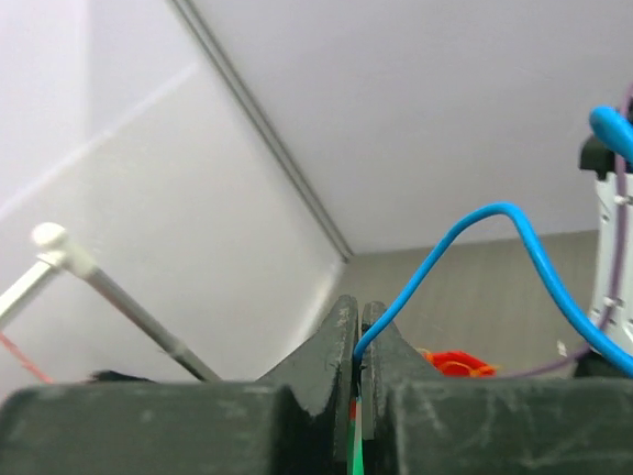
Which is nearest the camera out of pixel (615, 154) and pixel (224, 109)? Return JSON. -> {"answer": "pixel (615, 154)"}
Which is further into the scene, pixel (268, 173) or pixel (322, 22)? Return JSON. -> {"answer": "pixel (268, 173)"}
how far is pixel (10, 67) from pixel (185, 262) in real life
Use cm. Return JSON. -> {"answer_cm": 39}
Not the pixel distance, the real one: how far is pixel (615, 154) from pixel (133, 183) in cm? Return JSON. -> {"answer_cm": 73}
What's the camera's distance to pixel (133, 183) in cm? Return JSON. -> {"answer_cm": 85}
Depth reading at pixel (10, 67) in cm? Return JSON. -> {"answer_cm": 73}
